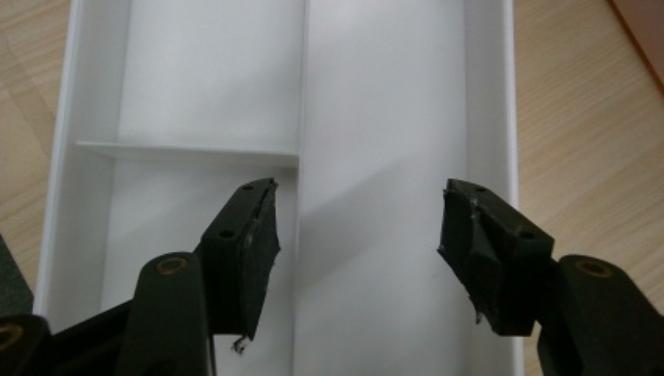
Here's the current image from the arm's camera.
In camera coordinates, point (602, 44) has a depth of 6.7 in.
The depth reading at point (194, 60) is 5.9 in.
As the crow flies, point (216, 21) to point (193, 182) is 2.9 in.
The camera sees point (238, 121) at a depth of 5.8 in.
